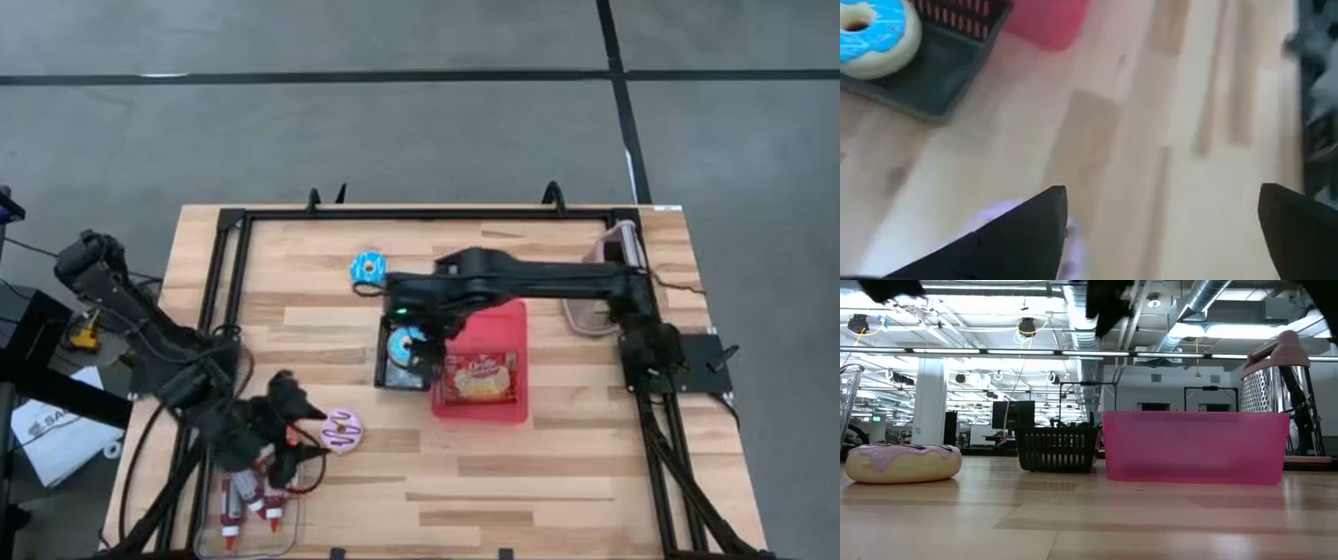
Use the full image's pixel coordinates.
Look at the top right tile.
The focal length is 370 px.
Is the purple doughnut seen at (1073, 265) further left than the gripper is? Yep.
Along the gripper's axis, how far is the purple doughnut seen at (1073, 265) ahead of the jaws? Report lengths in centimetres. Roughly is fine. 10 centimetres.
